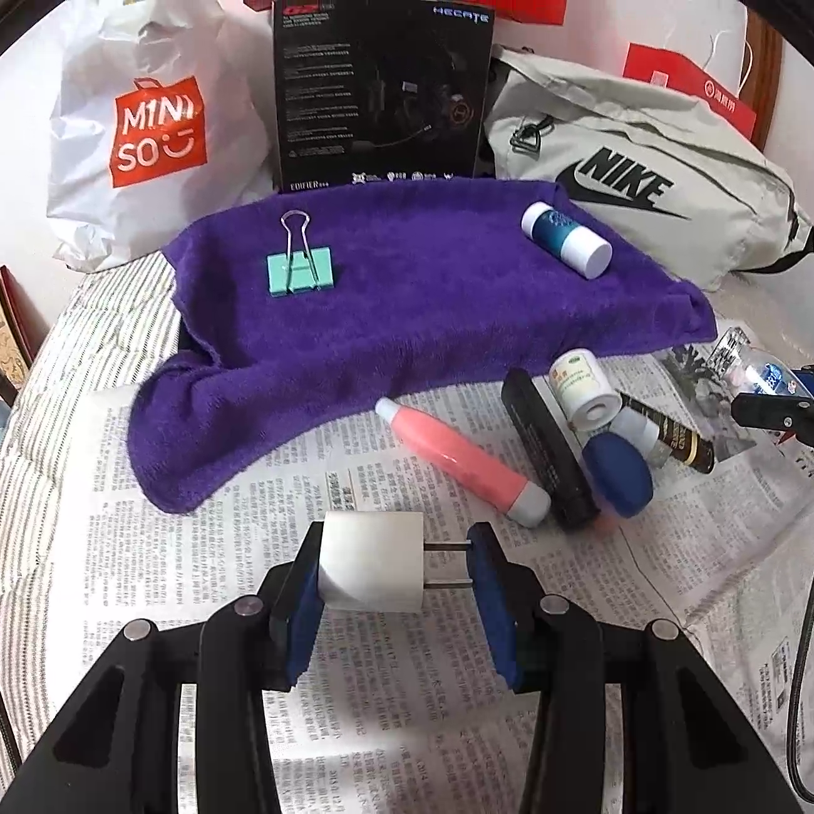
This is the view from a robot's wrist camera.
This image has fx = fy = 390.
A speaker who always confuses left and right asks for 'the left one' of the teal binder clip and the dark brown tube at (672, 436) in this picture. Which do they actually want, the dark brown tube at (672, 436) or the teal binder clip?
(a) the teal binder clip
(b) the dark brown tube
(b) the dark brown tube

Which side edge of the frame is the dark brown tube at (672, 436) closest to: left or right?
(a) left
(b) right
(b) right

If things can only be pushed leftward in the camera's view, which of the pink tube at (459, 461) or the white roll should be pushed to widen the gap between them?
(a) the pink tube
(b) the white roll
(a) the pink tube

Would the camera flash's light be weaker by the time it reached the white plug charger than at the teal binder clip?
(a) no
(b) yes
(a) no

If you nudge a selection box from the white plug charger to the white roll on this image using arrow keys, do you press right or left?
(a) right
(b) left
(a) right

